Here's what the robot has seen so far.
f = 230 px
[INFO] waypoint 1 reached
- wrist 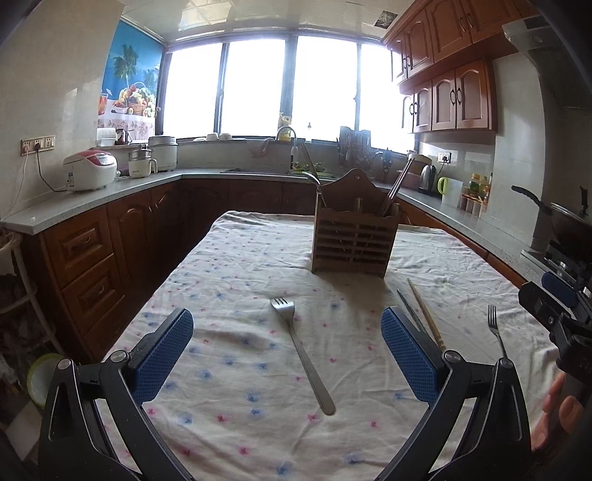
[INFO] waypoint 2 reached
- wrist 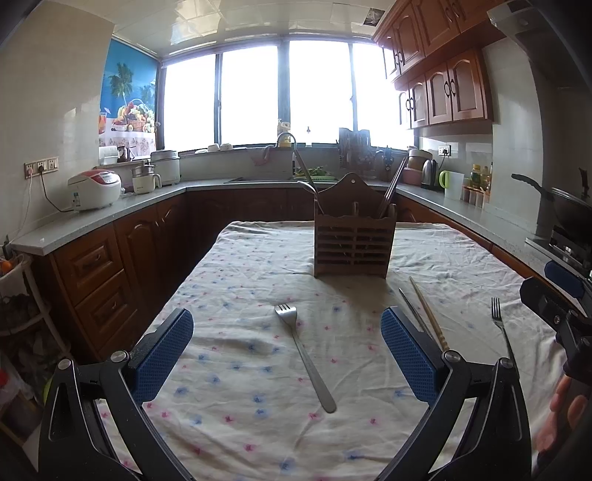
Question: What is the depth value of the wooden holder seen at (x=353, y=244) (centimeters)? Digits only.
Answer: 38.8

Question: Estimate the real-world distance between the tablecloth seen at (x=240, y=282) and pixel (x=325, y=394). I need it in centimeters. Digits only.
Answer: 25.5

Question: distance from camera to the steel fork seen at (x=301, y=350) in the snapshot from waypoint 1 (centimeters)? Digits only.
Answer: 23.4

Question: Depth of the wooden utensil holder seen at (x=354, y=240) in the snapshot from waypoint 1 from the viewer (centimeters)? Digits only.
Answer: 37.9

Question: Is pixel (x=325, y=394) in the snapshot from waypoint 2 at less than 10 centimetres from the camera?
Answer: no

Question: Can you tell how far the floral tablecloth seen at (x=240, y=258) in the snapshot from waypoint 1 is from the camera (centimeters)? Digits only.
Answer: 43.0

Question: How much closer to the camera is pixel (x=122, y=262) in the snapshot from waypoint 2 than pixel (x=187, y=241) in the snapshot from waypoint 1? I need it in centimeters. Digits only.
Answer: 70.7

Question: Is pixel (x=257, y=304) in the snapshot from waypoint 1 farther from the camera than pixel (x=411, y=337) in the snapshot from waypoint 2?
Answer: yes

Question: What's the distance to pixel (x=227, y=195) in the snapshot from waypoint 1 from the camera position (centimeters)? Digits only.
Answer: 144.5

